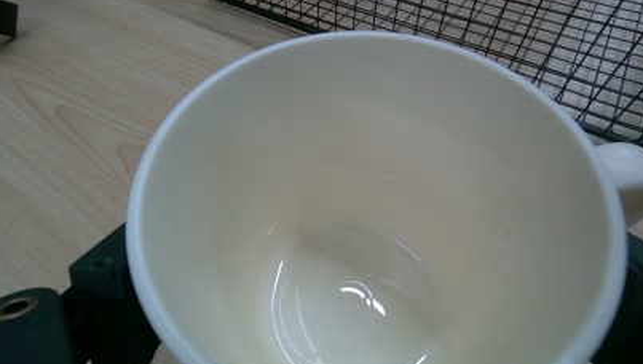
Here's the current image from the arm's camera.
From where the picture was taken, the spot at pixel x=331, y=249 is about 5 inches away.
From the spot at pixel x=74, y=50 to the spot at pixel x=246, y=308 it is 10 inches.
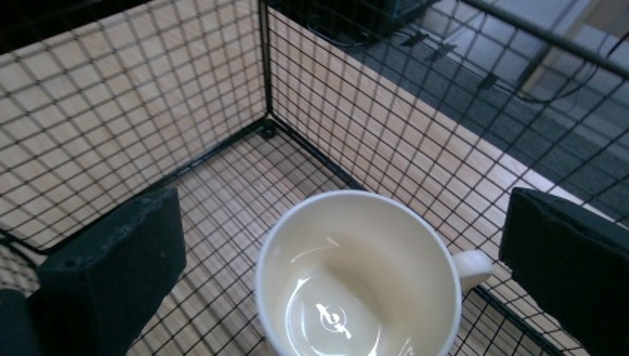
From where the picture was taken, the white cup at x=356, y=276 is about 7 inches away.
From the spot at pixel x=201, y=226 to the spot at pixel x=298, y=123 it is 5 inches.
